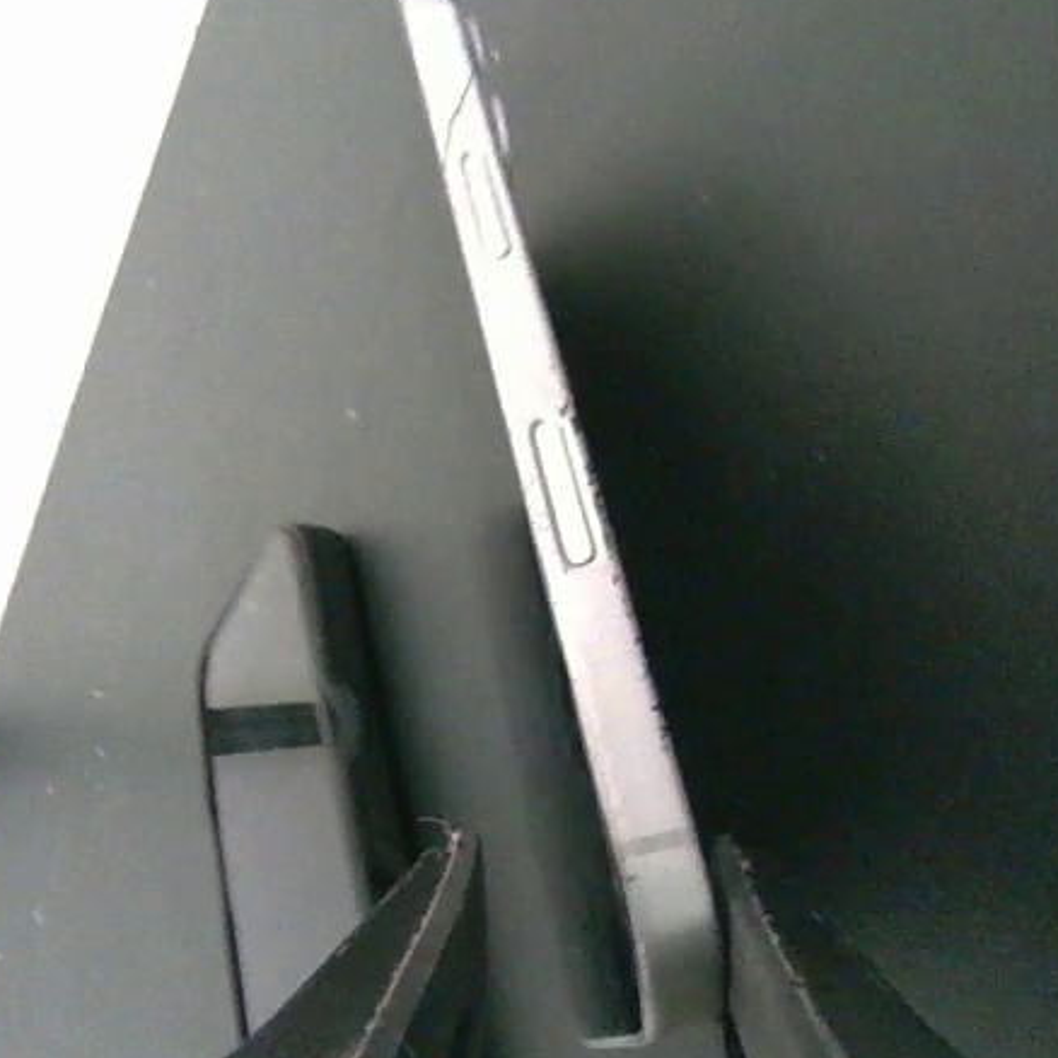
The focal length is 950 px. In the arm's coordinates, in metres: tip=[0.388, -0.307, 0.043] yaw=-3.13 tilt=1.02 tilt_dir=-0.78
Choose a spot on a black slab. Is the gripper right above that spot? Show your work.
Black slab: at (288, 733)
Going straight down, the gripper lands at: (798, 875)
Error right in the image: about -0.127 m
Error up in the image: about 0.019 m
Image right, in the arm's axes = (cos(yaw), sin(yaw)) = (cos(-3.13), sin(-3.13)) = (-1.000, -0.012)
Image up, in the arm's axes = (-sin(yaw), cos(yaw)) = (0.012, -1.000)
Move = error right * image right + error up * image up = -0.127 * (-1.000, -0.012) + 0.019 * (0.012, -1.000) = (0.127, -0.017) m
Goal = tip + move = (0.388, -0.307) + (0.127, -0.017) = (0.515, -0.324) m
Length of the move = sqrt(0.127^2 + (-0.017)^2) = 0.128 m
Lined up (within 0.02 m)? 0.128 >= 0.02, so no
